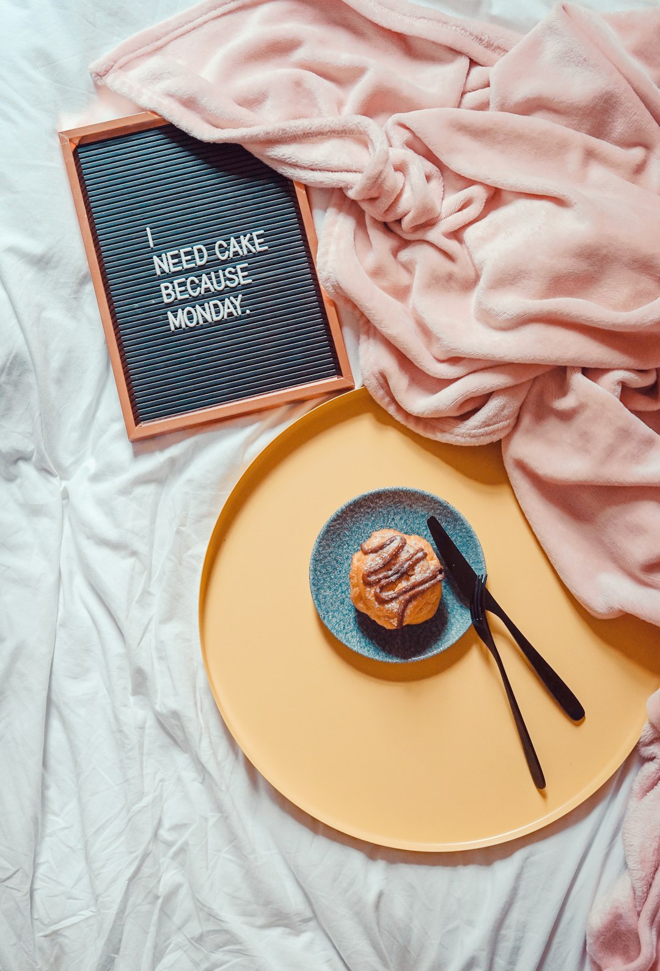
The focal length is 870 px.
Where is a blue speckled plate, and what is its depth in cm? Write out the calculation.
Position in the image: (338, 568)
Edges: (383, 488), (395, 661)
Apparent size = sqrt((395 - 383)^2 + (661 - 488)^2) = 173 px
Physical size ≈ 15.4 cm
Distance from the camera = focal length * physical size / apparent size = 870 * 15.4 / 173 = 77.4 cm
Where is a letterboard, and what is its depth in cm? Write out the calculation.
Position in the image: (200, 274)
Edges: (118, 120), (270, 405)
Apparent size = sqrt((270 - 118)^2 + (405 - 120)^2) = 323 px
Physical size ≈ 29.9 cm
Distance from the camera = focal length * physical size / apparent size = 870 * 29.9 / 323 = 80.5 cm
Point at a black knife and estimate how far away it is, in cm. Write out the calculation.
Position in the image: (495, 607)
Edges: (427, 520), (582, 717)
Apparent size = sqrt((582 - 427)^2 + (717 - 520)^2) = 251 px
Physical size ≈ 22.0 cm
Distance from the camera = focal length * physical size / apparent size = 870 * 22.0 / 251 = 76.3 cm
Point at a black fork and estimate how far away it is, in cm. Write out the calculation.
Position in the image: (513, 702)
Edges: (477, 578), (541, 788)
Apparent size = sqrt((541 - 477)^2 + (788 - 578)^2) = 220 px
Physical size ≈ 19.1 cm
Distance from the camera = focal length * physical size / apparent size = 870 * 19.1 / 220 = 75.5 cm
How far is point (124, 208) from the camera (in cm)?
80.2
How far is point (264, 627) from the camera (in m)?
0.777
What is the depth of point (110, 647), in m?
0.822
